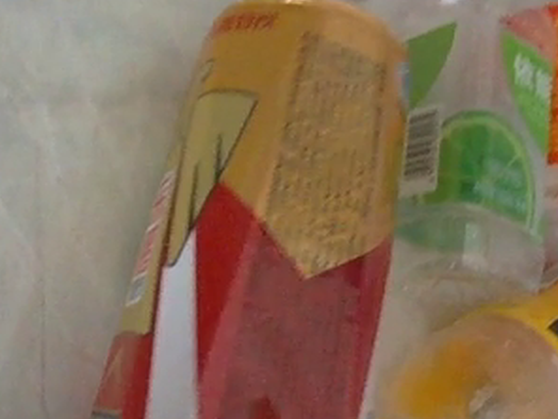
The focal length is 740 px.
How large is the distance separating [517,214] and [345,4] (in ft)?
0.330

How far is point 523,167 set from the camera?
263mm

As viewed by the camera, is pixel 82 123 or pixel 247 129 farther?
pixel 82 123

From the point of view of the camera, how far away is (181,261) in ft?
0.610

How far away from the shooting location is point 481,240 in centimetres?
25.1

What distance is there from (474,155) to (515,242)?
0.116 feet

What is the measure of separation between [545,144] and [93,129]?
166mm

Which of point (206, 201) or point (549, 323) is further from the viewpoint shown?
point (549, 323)

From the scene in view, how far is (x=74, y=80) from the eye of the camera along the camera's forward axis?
22.2 cm

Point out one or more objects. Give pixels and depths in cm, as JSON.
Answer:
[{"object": "red-and-gold bottle", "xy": [261, 285], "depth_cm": 18.2}]

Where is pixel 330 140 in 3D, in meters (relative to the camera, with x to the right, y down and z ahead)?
(0.014, -0.018, 0.199)

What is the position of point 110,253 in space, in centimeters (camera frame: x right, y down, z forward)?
(-4.9, 1.3, 22.2)

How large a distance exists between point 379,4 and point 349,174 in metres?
0.139

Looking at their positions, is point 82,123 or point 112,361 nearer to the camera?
point 112,361

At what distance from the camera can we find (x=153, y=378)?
174 mm

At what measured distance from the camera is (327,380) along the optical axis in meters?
0.182

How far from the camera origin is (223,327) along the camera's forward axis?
177 mm

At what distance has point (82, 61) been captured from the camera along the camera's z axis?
0.225 metres
